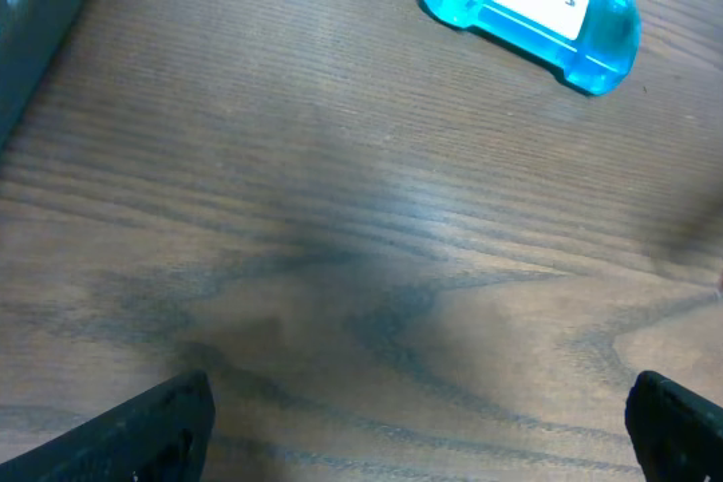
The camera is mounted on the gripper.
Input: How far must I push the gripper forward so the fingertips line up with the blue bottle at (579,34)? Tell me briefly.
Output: 20.7 centimetres from the fingertips.
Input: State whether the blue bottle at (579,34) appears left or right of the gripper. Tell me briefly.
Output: Right, as far as I can tell.
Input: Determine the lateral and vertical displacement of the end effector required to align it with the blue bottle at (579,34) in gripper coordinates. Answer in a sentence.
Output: The gripper should go 9.4 centimetres to the right and 7.0 centimetres up.
